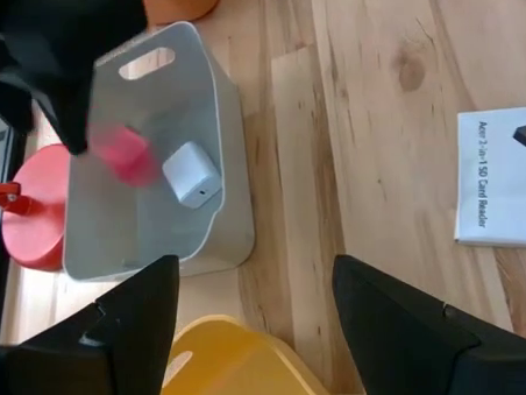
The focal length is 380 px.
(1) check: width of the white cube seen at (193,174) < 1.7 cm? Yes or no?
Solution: No.
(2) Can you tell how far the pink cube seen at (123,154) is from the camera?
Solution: 38.3 cm.
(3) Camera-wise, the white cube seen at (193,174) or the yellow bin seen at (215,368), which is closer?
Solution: The yellow bin.
